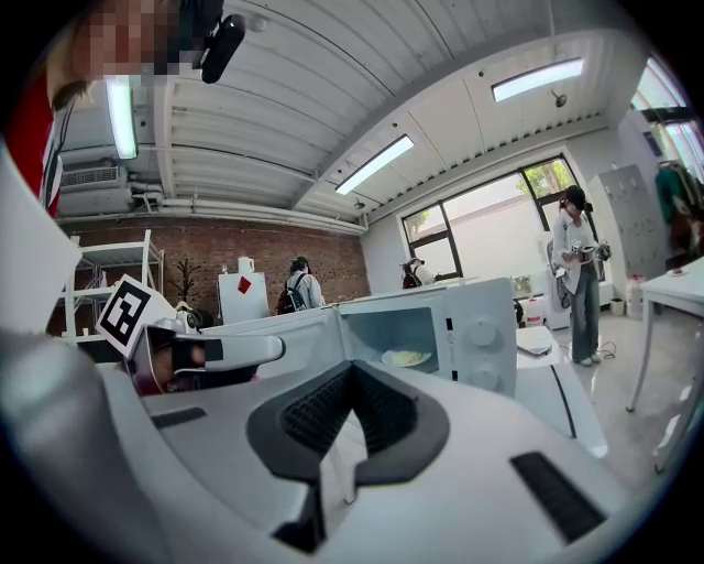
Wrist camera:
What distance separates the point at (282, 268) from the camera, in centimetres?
Approximately 251.7 cm.

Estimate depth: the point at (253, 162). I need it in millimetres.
Its depth is about 1463 mm.

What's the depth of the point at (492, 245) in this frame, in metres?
I'd say 2.193 m.

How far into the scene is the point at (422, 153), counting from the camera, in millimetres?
1907 mm.

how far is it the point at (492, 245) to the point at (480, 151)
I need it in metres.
Around 1.506 m.

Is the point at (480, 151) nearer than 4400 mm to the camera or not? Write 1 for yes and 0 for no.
1

